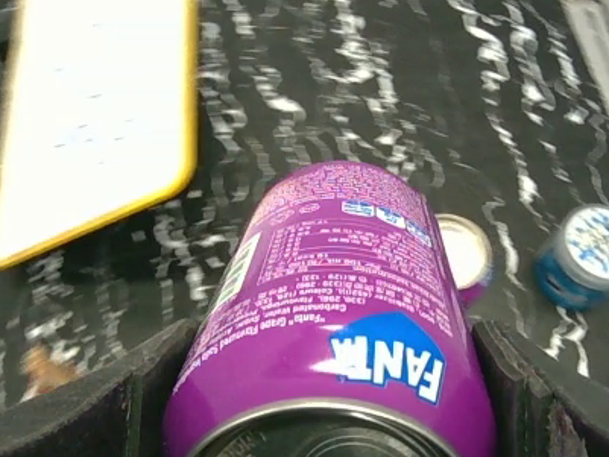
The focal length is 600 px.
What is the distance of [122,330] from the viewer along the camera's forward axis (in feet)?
1.59

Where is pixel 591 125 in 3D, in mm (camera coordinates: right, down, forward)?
(279, -101, 560)

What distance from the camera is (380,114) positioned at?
56.9 centimetres

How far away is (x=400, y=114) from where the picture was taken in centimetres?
56.9

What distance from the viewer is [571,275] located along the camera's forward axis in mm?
434

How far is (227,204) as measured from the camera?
0.53 metres

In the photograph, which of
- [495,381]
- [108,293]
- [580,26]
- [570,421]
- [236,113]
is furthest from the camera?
[580,26]

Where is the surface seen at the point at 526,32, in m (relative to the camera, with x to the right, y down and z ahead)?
(0.231, -0.204, 0.611)

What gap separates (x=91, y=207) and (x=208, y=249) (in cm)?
11.3

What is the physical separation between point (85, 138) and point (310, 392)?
1.337 feet

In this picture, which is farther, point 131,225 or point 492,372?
point 131,225

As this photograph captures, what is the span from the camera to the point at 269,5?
0.63 m

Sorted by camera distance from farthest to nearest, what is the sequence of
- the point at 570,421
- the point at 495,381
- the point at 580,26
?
1. the point at 580,26
2. the point at 495,381
3. the point at 570,421

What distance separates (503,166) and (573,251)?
138mm

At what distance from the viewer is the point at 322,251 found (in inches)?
4.83

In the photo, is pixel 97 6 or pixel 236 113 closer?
pixel 97 6

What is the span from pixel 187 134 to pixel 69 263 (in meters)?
0.19

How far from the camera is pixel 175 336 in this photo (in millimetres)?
133

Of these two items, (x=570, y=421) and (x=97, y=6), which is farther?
(x=97, y=6)

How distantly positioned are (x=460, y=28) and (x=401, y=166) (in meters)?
0.18

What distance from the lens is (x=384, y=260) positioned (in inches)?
4.79

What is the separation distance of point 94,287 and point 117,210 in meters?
0.12

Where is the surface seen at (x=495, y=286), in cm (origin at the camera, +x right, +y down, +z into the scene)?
(16.3, 4.9, 49.2)
